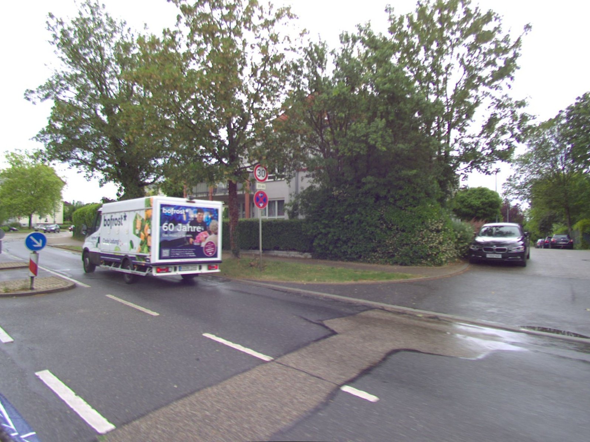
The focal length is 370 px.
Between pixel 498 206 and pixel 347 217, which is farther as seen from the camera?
pixel 498 206

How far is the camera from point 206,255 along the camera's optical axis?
28.4 ft

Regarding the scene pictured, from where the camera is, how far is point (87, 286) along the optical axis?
10.3 m

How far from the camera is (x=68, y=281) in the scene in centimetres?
1161

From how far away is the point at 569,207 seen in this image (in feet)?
127

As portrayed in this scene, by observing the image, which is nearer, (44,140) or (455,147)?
(455,147)

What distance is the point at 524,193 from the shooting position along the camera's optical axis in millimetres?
42629

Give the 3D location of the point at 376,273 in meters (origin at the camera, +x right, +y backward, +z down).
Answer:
(2.84, -12.92, 1.77)

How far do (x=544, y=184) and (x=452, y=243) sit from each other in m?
34.2

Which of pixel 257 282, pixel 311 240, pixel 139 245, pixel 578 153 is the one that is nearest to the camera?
pixel 139 245

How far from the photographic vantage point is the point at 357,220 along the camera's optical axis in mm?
13574

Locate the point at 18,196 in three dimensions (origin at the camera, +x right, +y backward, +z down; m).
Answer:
(-56.71, -74.63, -4.85)

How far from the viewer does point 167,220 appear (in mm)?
8212

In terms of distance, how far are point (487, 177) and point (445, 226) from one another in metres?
3.53

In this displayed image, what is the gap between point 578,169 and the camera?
38234mm

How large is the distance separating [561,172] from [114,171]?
43619 millimetres

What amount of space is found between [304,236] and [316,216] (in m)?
1.38

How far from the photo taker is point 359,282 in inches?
414

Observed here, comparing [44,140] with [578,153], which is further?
[578,153]

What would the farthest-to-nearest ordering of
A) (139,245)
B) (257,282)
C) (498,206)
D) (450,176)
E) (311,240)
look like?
(498,206) → (311,240) → (450,176) → (257,282) → (139,245)

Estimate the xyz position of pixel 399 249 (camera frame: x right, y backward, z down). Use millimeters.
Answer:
(3716, -13192, 1004)

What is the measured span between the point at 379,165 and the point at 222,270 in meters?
6.78

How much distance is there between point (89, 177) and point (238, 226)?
15.3 m
